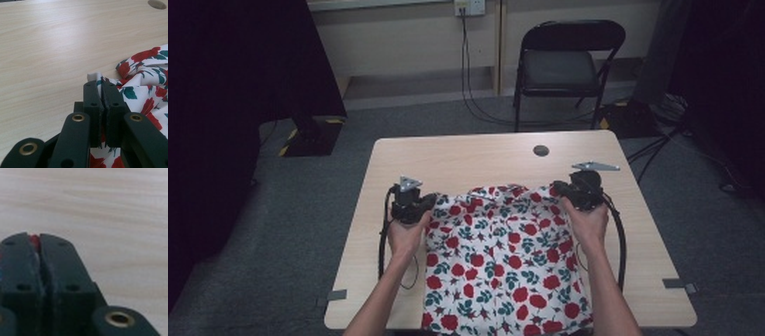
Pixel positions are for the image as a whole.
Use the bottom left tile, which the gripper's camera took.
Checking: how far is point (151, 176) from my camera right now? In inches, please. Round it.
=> approx. 11 inches
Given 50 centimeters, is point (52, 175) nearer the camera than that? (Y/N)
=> Y
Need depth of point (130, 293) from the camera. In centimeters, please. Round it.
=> approx. 22 centimeters
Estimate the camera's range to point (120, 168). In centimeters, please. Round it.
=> approx. 28 centimeters
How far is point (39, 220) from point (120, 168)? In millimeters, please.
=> approx. 78 millimeters
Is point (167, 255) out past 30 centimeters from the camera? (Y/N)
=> N
